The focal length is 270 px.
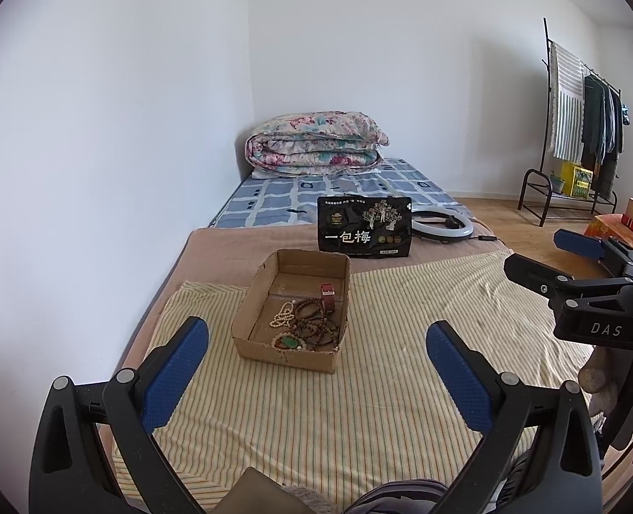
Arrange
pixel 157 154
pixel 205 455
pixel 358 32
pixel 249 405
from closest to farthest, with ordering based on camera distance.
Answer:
pixel 205 455
pixel 249 405
pixel 157 154
pixel 358 32

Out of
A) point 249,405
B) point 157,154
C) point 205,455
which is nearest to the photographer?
point 205,455

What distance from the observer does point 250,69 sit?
1400 millimetres

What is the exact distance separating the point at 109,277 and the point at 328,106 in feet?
5.429

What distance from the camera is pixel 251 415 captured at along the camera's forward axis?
0.326m

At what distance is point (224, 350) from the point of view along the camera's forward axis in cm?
42.3

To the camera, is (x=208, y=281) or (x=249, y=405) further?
(x=208, y=281)

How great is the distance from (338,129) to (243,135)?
55.4 cm

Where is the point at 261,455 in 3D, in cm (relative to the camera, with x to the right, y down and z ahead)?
(-7.2, 26.4, 27.2)

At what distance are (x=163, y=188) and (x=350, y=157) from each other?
3.246 ft

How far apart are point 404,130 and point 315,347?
1.747 m

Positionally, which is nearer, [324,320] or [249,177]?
[324,320]

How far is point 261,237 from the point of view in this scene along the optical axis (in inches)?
30.12

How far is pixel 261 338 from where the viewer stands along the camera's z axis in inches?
17.50

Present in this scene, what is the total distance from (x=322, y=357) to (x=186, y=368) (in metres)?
0.294

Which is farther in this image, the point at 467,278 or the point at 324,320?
the point at 467,278

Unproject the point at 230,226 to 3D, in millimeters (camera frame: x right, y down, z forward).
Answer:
(-289, -100, 860)

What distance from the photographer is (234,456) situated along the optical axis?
0.873ft

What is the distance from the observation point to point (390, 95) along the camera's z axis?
152.8 centimetres

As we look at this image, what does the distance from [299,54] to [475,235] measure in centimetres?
153.9

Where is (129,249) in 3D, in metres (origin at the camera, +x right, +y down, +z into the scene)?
(-0.395, -0.011, 0.458)

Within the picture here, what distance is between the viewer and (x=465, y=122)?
5.262ft

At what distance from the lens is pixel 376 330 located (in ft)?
1.508
